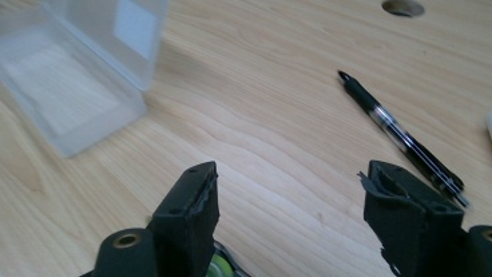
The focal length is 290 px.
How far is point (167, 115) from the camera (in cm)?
23.0
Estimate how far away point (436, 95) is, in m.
0.244
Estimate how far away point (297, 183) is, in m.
0.191
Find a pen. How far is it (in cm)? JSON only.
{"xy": [447, 183], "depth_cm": 18.0}
